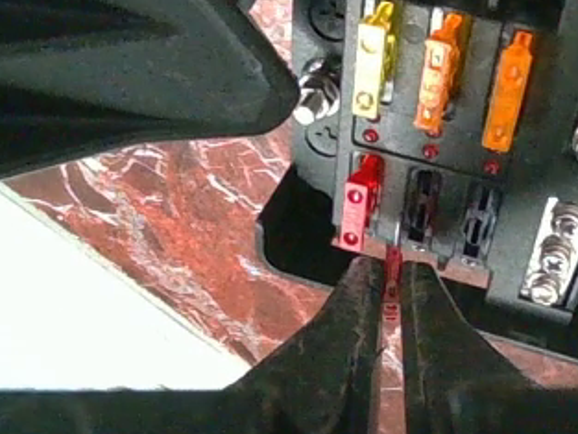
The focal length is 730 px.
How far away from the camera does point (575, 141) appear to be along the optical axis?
12.4 cm

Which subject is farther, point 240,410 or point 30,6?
point 30,6

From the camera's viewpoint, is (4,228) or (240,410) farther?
(4,228)

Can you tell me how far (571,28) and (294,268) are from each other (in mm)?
84

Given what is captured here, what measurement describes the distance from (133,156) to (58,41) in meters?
0.12

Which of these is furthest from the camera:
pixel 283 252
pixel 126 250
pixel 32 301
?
pixel 32 301

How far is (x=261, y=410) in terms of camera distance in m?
0.04

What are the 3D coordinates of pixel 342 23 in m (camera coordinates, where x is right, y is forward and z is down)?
(0.011, 0.144, -0.039)

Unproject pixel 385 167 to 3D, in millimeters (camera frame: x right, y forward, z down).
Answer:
(20, 148, -10)

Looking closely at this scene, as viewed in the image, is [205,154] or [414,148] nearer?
[414,148]

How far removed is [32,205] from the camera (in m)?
0.25

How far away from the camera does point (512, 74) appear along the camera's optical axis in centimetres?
11.5

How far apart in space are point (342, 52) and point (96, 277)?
0.15 m

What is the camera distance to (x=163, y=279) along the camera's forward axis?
0.816 feet

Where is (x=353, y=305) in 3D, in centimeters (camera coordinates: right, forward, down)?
(1.0, 11.2, 1.4)

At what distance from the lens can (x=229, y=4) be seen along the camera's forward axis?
109 mm

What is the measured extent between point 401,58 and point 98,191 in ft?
0.43

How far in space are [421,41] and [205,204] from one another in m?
0.11

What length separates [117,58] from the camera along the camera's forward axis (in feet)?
0.37

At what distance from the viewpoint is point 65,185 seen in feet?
0.78

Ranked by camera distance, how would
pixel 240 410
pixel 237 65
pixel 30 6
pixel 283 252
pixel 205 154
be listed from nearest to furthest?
pixel 240 410
pixel 30 6
pixel 237 65
pixel 283 252
pixel 205 154

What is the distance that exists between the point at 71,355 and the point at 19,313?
25 mm

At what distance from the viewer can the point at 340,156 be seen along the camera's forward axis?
5.92 inches
